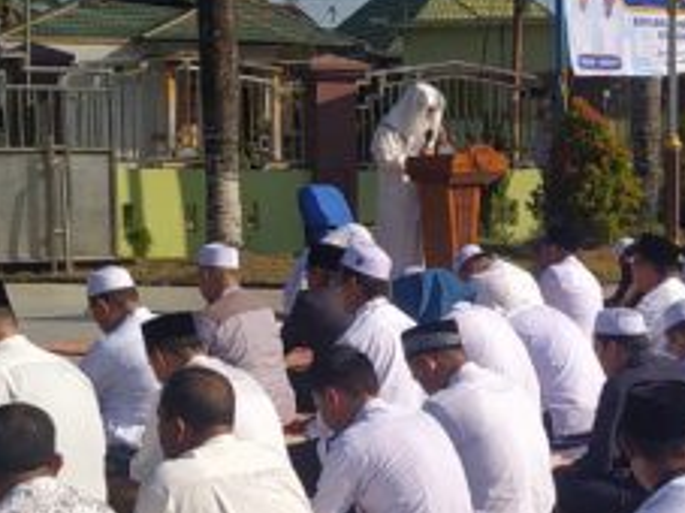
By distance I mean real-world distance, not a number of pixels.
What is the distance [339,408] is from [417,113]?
30.1ft

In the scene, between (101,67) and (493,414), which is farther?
(101,67)

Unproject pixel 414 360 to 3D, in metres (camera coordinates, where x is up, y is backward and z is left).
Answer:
(-0.38, -6.61, -0.27)

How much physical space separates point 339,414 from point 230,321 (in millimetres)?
2793

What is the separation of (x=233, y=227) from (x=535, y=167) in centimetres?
856

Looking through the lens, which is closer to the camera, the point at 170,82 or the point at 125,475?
the point at 125,475

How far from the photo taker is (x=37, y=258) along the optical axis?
1971 cm

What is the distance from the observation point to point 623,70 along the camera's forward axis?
1590cm

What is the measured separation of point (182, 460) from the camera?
5.01 metres

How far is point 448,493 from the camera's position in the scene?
591cm

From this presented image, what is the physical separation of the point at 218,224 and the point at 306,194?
287cm

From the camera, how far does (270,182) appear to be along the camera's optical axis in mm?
21740

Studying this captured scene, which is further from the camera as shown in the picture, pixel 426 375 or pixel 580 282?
pixel 580 282

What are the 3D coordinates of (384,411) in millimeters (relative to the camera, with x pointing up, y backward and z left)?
(-507, -5853, -138)

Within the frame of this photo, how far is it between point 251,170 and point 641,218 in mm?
5618

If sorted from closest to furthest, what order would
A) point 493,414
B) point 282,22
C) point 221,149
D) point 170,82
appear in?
1. point 493,414
2. point 221,149
3. point 170,82
4. point 282,22

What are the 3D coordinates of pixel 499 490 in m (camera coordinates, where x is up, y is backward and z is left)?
(-0.86, -6.51, -0.57)

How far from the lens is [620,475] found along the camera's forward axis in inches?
301

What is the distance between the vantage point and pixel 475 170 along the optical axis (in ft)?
45.9

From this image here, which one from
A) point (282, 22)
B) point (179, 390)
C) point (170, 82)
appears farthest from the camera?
point (282, 22)

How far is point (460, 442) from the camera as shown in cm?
653

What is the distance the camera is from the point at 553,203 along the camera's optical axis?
19340 millimetres

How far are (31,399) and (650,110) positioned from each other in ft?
40.9
